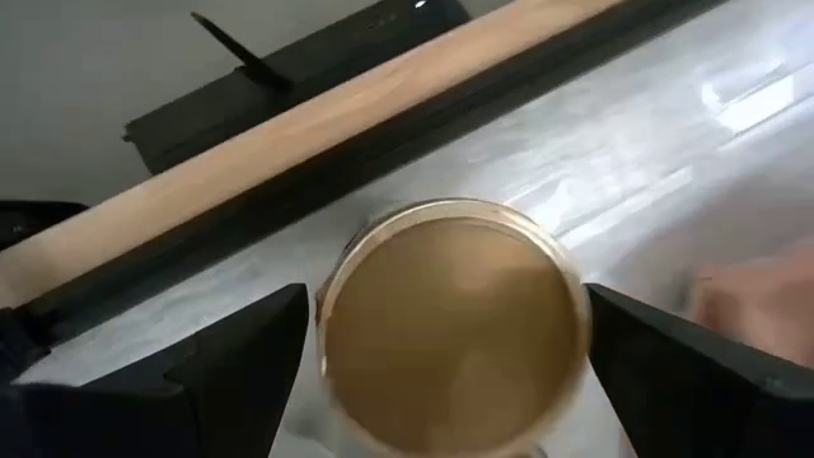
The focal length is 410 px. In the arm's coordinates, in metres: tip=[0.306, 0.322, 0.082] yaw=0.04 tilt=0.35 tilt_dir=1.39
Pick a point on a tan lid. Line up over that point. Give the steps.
Tan lid: pixel (448, 327)
Where the gripper would land: (447, 304)
Offset right in the image: about -0.002 m
Offset up in the image: about -0.003 m
Image right, in the arm's axes = (cos(yaw), sin(yaw)) = (cos(0.04), sin(0.04)) = (0.999, 0.040)
Image up, in the arm's axes = (-sin(yaw), cos(yaw)) = (-0.040, 0.999)
Move = offset right * image right + offset up * image up = -0.002 * (0.999, 0.040) + (-0.003) * (-0.040, 0.999) = (-0.002, -0.003) m
Goal = tip + move = (0.306, 0.322) + (-0.002, -0.003) = (0.304, 0.319) m
Distance to move = sqrt((-0.002)^2 + (-0.003)^2) = 0.004 m
Lined up before the move (within 0.02 m)? 0.004 < 0.02, so yes
